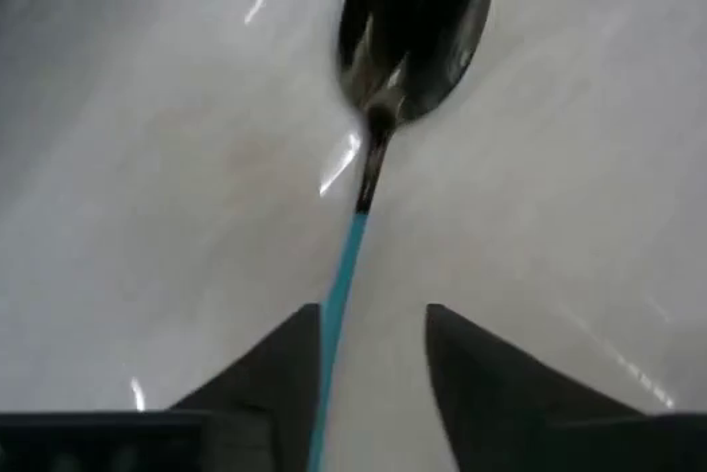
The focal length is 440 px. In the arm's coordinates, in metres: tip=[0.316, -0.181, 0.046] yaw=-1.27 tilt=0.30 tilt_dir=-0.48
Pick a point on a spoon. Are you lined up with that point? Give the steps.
Spoon: at (409, 54)
Going straight down, the gripper lands at: (331, 278)
Error right in the image ≈ 0.022 m
Error up in the image ≈ 0.076 m
Image right, in the arm's axes = (cos(yaw), sin(yaw)) = (cos(-1.27), sin(-1.27)) = (0.296, -0.955)
Image up, in the arm's axes = (-sin(yaw), cos(yaw)) = (0.955, 0.296)
Move = error right × image right + error up × image up = 0.022 × (0.296, -0.955) + 0.076 × (0.955, 0.296) = (0.079, 0.001) m
Goal = tip + move = (0.316, -0.181) + (0.079, 0.001) = (0.395, -0.180) m
Length of the move = √(0.079² + 0.001²) = 0.079 m
Lined up (within 0.02 m)? 0.079 ≥ 0.02, so no
